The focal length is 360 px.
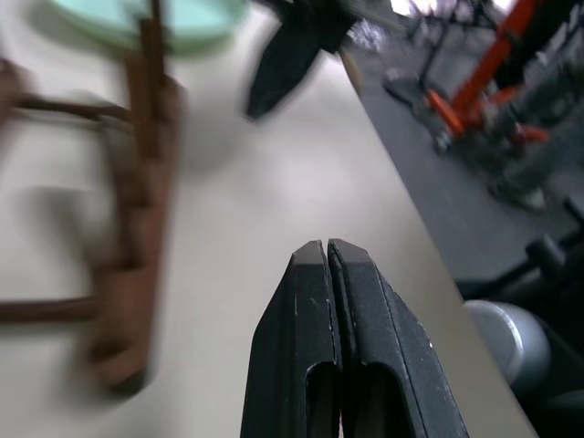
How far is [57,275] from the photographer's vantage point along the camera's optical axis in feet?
0.506

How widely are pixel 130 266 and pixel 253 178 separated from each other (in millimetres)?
96

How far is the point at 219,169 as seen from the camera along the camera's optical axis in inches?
8.84

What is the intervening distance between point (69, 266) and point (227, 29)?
26.8cm

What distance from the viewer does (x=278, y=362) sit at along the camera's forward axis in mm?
60

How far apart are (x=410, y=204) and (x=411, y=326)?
7.46 inches

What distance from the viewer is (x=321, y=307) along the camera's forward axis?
0.067 m

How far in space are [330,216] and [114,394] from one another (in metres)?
0.141

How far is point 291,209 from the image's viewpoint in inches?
8.46

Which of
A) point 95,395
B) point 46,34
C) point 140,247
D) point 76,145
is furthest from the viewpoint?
point 46,34

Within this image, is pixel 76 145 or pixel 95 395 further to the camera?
pixel 76 145

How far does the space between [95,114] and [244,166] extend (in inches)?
3.90

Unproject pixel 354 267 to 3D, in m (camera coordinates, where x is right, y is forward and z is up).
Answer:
(0.013, 0.077, -0.009)

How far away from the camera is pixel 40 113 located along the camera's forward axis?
225 millimetres

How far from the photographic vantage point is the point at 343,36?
19.7 centimetres

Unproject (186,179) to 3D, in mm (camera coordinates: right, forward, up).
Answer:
(-62, 212, 26)

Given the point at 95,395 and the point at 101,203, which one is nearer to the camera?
the point at 95,395

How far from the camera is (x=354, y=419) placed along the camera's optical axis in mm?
64

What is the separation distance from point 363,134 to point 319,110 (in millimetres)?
43

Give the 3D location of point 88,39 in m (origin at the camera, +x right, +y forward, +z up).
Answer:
(-0.172, 0.299, 0.155)

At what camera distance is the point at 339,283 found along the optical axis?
7.3 centimetres

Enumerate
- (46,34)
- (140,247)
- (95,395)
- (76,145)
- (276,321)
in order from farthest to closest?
(46,34) → (76,145) → (140,247) → (95,395) → (276,321)
